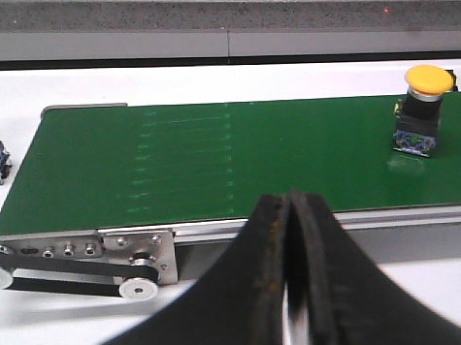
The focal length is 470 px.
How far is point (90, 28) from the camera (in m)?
0.601
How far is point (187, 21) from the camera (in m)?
0.608
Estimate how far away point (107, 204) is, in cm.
36.5
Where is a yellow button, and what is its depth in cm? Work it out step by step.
Pixel: (431, 79)
Endpoints: (406, 79), (452, 79)
Span in the image = 452 - 406 = 46 px
Actual span ≈ 3.8 cm
Depth = focal length * actual span / span in the image = 470 * 3.8 / 46 = 38.8 cm
